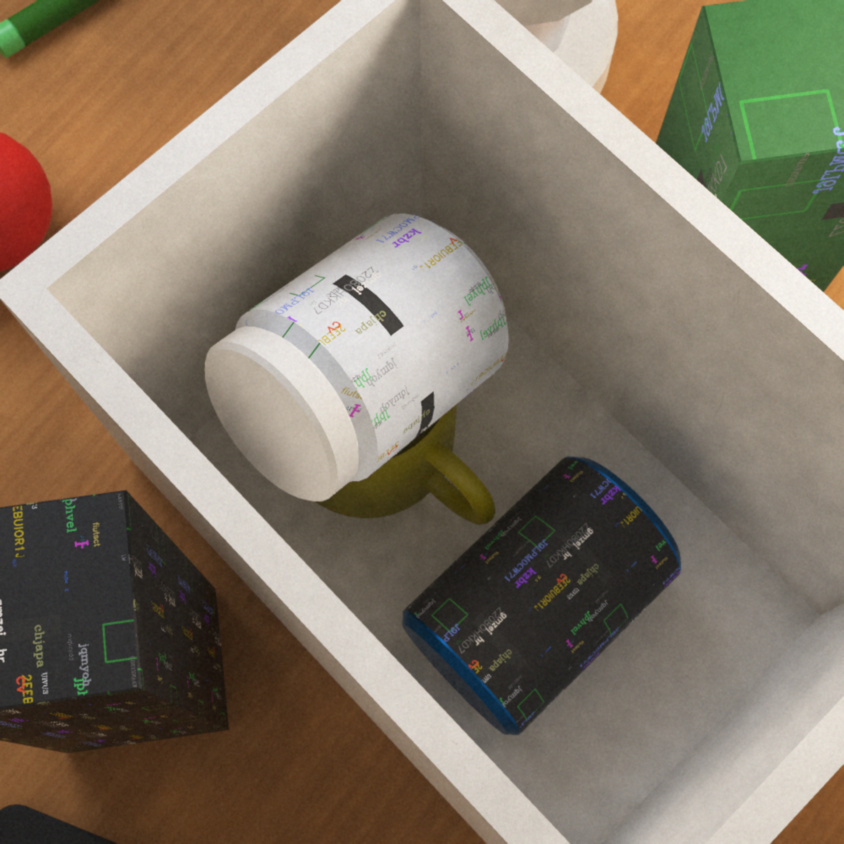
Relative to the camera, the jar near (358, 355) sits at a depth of nineteen inches.
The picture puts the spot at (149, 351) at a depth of twenty-one inches.
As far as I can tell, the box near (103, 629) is seventeen inches from the camera.
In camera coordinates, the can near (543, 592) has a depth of twenty-two inches.
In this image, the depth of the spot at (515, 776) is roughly twenty-four inches.
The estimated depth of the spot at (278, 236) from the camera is twenty-two inches.
